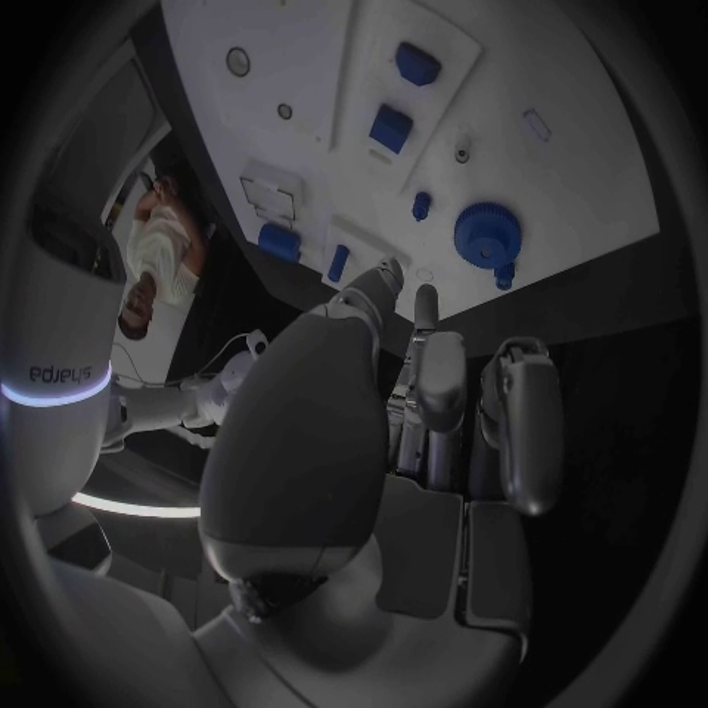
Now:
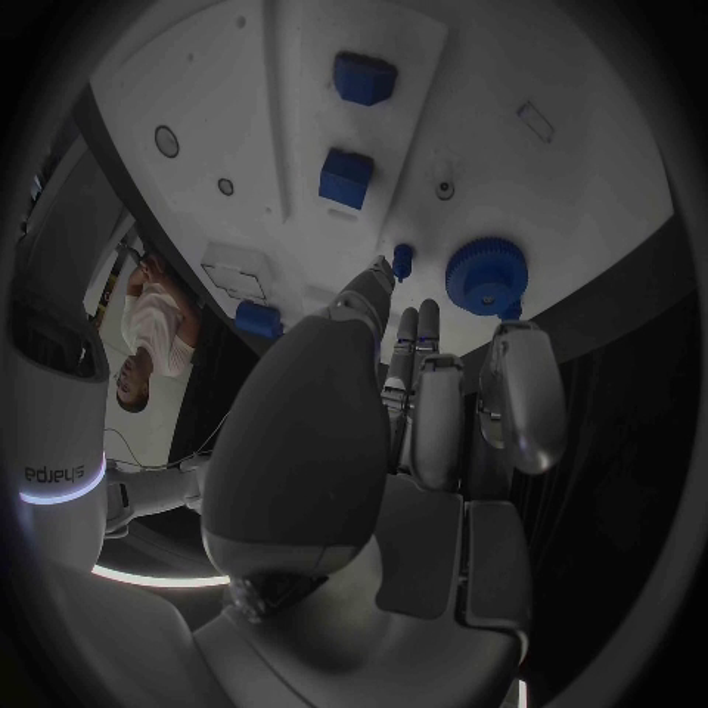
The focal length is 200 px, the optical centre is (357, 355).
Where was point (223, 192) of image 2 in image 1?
[281, 115]
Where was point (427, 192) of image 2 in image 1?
[448, 154]
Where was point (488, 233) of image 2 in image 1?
[493, 199]
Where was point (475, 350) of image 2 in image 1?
[474, 307]
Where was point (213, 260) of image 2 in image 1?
[252, 175]
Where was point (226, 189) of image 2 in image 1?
[284, 113]
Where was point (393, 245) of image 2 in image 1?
[415, 191]
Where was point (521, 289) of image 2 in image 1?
[515, 254]
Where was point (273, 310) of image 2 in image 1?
[296, 236]
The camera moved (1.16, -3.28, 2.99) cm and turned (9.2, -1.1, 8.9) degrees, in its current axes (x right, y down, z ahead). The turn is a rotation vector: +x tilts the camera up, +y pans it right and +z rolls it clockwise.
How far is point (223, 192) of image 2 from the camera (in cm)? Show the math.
In image 1: (281, 115)
Lens distortion: too large to triangulate
Depth by eye ≈ 10.1 cm
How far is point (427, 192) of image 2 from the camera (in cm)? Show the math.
In image 1: (448, 154)
Lens distortion: too large to triangulate
Depth by eye ≈ 9.4 cm
